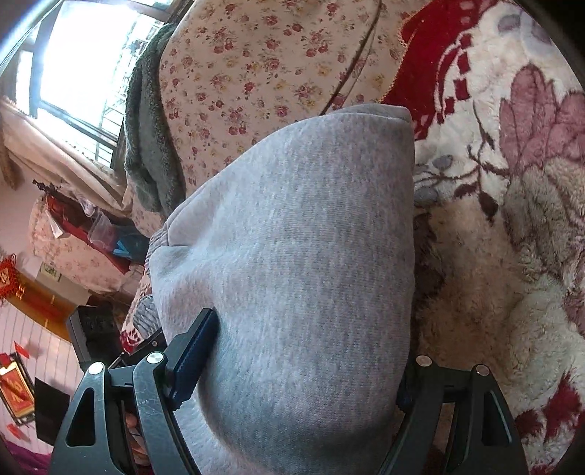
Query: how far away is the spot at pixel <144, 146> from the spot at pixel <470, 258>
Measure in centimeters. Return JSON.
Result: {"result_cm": 85.1}
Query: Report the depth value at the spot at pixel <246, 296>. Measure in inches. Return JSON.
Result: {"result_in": 3.3}
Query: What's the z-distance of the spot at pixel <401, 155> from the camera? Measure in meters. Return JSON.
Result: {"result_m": 0.093}
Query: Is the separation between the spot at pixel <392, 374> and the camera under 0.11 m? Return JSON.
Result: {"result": true}
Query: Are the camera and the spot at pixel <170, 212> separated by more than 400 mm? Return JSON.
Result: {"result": true}
